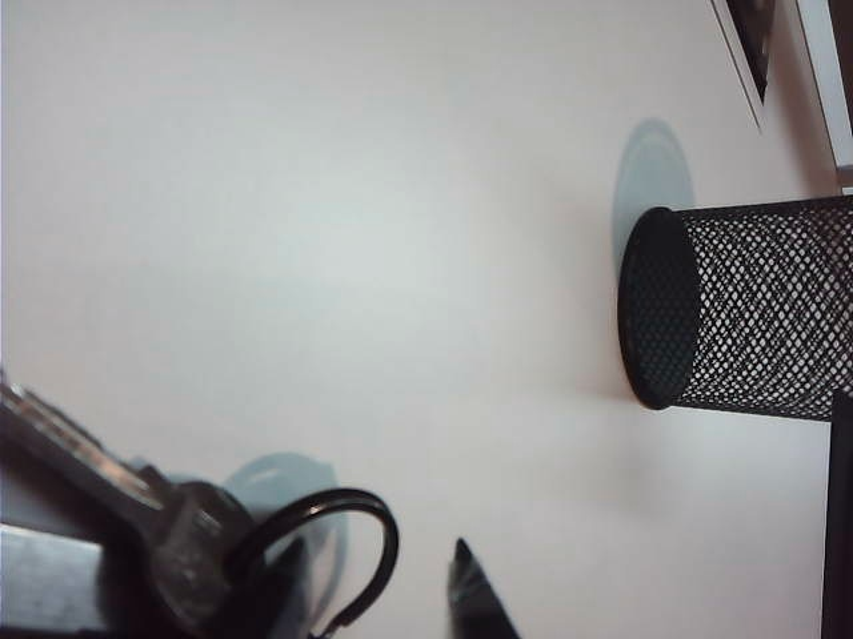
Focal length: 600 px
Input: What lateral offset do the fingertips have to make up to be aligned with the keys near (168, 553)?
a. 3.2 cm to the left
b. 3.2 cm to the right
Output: a.
